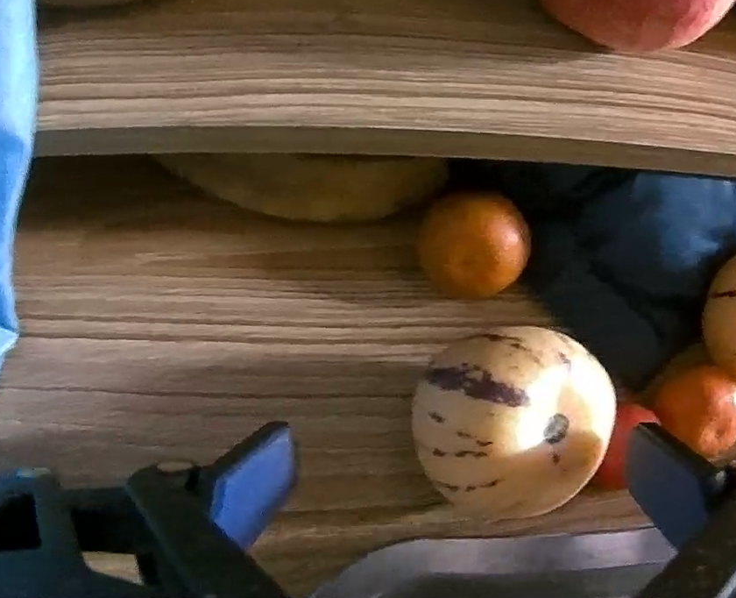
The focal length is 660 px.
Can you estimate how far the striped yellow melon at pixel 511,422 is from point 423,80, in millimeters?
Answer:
Around 81 millimeters.
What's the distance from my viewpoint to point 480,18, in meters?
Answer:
I'd say 0.152 meters.
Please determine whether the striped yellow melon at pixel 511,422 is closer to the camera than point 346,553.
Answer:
Yes
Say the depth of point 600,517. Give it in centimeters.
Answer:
Estimated at 16.9 centimeters.
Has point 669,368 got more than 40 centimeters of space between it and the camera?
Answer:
No
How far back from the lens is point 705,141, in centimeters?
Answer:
That's 14.5 centimeters.
